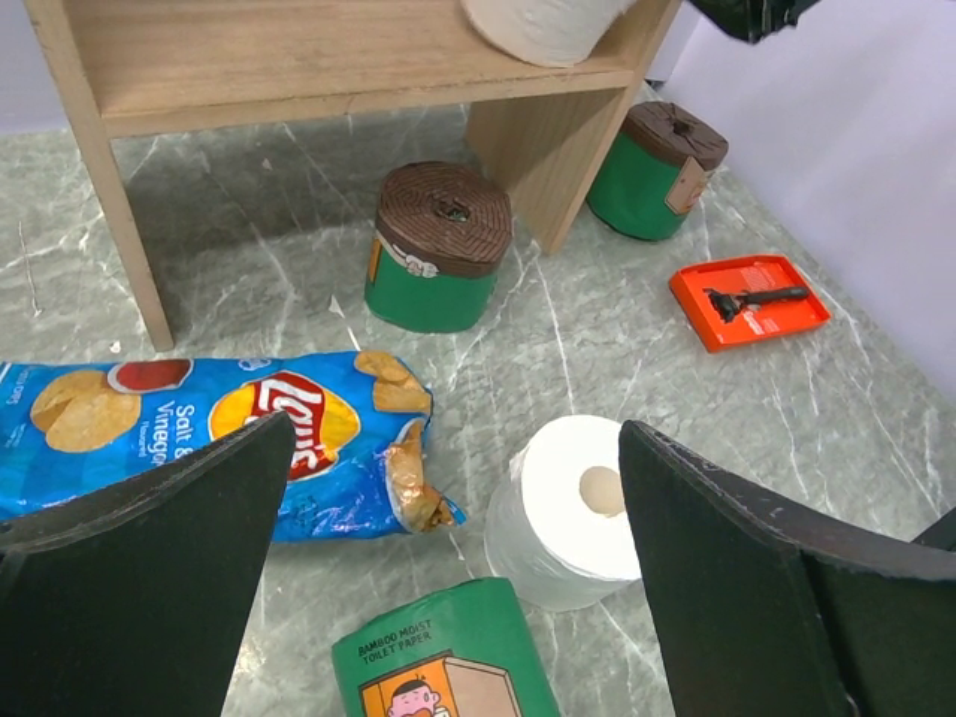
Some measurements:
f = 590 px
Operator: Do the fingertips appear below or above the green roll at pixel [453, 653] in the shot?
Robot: above
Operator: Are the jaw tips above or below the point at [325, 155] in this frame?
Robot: below
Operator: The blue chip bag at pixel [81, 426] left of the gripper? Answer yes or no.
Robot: yes
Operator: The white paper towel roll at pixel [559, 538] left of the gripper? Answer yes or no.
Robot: no
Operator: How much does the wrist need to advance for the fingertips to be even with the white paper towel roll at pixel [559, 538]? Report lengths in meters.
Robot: 0.06 meters
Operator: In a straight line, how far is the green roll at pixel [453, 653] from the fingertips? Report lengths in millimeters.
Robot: 197 millimeters
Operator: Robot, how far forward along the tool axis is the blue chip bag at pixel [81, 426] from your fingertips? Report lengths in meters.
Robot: 0.13 meters
